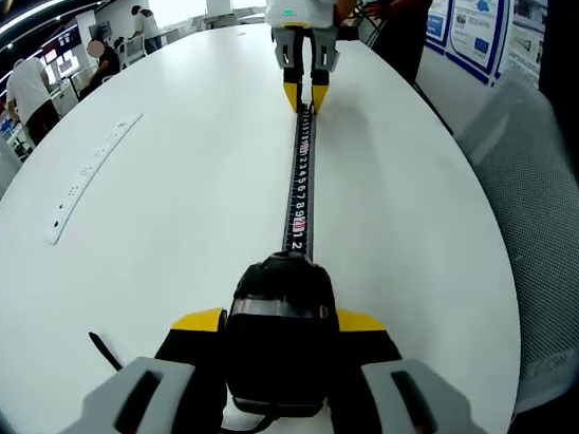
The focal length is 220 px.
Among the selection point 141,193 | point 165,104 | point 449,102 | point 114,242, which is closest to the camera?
point 114,242

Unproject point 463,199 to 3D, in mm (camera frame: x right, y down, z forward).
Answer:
(216, -20, 216)

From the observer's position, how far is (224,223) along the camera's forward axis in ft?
0.65

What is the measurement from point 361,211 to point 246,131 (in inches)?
7.21

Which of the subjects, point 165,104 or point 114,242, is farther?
point 165,104

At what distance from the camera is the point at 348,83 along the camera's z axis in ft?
1.28

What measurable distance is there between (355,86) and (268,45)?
1.524 feet

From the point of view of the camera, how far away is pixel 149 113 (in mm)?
339

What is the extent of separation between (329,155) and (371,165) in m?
0.05

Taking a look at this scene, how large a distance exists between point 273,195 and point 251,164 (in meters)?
0.05

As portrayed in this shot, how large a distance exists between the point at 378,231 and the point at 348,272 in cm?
5.1

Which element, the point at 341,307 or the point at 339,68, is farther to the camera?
the point at 339,68

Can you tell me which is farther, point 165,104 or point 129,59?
point 129,59

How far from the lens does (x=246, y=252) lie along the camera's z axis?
18.1 centimetres

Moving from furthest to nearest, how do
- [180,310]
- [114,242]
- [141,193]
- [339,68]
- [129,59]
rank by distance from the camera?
[129,59], [339,68], [141,193], [114,242], [180,310]

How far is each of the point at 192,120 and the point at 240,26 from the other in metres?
1.47

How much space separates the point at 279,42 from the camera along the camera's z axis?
0.23 metres

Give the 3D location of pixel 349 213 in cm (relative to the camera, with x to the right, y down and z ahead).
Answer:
(5.6, -0.3, 20.4)

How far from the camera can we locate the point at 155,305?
150 mm

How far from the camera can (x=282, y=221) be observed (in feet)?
0.65

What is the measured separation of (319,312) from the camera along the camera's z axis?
0.262ft

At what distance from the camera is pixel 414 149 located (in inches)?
10.46

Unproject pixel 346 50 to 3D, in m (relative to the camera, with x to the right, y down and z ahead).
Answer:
(0.200, -0.582, 0.605)
